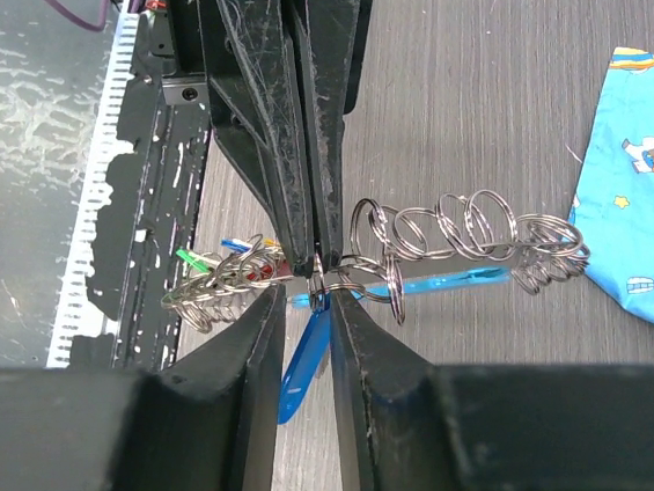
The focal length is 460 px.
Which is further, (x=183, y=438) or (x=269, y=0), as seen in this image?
(x=269, y=0)

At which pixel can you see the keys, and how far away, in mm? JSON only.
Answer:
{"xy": [221, 284], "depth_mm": 173}

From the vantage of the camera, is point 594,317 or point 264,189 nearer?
point 264,189

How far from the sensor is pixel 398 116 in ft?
1.56

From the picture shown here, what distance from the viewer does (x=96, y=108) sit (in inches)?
19.45

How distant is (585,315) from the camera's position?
42.8 centimetres

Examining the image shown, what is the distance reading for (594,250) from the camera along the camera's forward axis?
0.42 meters

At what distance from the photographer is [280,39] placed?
0.413 ft

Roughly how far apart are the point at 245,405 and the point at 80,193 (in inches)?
18.78

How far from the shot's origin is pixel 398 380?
75 mm

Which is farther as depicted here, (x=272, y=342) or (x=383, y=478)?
(x=272, y=342)

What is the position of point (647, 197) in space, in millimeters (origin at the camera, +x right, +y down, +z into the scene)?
(300, -45, 430)

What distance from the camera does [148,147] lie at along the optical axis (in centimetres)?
48.2

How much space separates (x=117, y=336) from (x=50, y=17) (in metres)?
0.39

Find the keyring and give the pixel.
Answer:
(458, 228)

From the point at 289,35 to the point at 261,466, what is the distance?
114 mm

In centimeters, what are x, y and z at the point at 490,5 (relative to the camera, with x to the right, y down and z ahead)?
(17.9, -26.3, 49.8)

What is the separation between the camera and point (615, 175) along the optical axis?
1.444 ft

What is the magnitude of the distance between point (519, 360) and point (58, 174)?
506 millimetres
